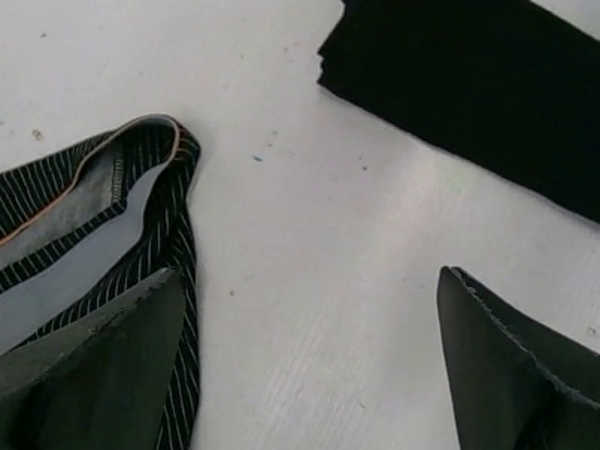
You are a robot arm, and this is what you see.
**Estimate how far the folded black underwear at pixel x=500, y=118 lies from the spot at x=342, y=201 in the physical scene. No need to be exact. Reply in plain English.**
The segment joining the spot at x=342, y=201 and the folded black underwear at pixel x=500, y=118 has a length of 10cm.

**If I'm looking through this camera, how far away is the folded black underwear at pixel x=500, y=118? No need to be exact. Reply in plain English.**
Looking through the camera, the folded black underwear at pixel x=500, y=118 is about 30cm away.

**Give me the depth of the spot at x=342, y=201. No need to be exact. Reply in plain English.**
Seen from the camera, the spot at x=342, y=201 lies at a depth of 32cm.

